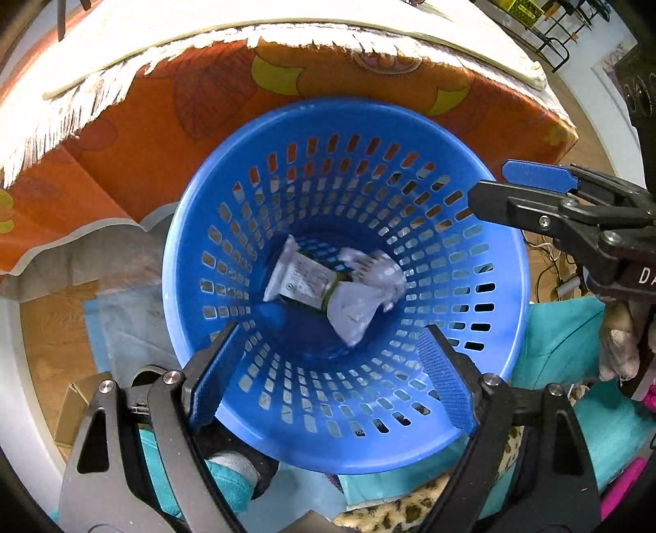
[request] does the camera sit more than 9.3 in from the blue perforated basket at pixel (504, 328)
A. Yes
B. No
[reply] B.
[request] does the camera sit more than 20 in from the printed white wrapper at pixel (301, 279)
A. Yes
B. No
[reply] B.
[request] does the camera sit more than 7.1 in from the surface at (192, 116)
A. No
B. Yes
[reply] A.
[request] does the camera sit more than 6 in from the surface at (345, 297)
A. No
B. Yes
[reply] B.
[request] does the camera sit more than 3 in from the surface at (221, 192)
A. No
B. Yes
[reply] B.
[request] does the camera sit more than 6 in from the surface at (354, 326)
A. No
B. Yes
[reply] B.
